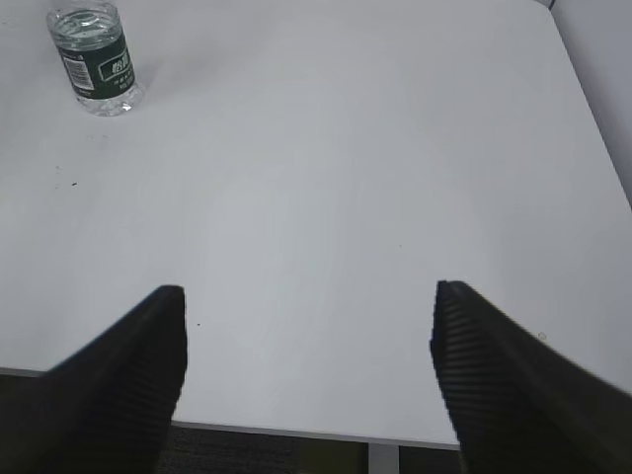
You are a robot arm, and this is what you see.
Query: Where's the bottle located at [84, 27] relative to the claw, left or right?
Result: left
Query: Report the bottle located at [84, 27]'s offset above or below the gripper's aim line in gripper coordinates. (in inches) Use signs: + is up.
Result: 2.0
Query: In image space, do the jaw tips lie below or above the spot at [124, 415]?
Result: above
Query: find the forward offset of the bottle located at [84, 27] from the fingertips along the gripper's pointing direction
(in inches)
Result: 13.7
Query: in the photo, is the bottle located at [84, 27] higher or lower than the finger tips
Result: higher
